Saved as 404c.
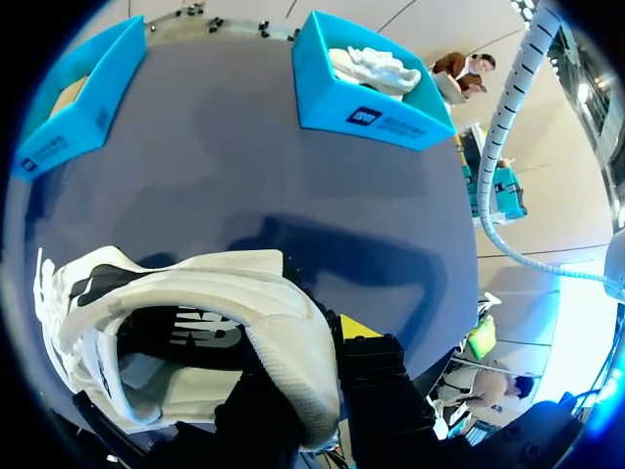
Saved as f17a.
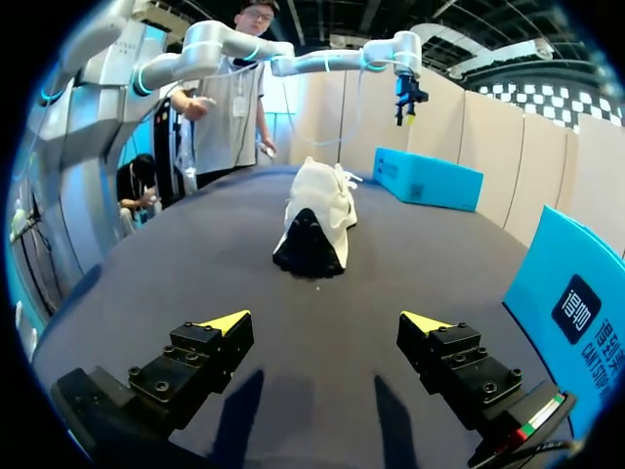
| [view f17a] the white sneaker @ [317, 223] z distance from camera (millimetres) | 209 |
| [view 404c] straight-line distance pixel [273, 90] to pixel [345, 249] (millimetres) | 365 |
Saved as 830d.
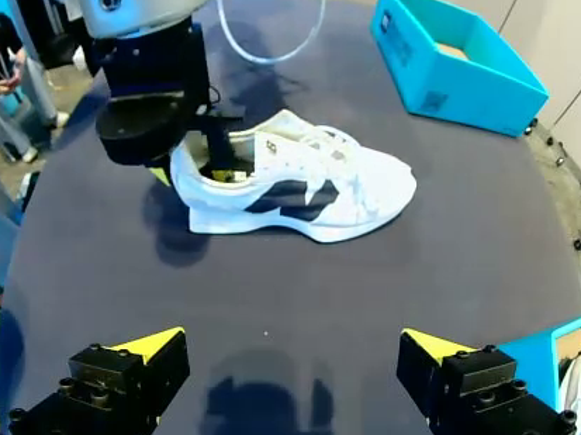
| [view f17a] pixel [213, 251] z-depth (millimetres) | 264 |
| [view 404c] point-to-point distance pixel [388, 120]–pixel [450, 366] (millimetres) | 1997 |
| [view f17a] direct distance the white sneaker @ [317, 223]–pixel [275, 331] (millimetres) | 112 |
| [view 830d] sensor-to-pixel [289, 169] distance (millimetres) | 277 |
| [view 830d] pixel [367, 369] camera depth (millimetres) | 284 |
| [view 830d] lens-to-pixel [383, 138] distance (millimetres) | 447 |
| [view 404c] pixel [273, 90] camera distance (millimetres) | 353 |
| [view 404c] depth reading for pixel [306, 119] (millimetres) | 344 |
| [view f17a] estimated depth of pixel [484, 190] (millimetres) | 1845 |
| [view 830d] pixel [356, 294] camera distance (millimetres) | 325 |
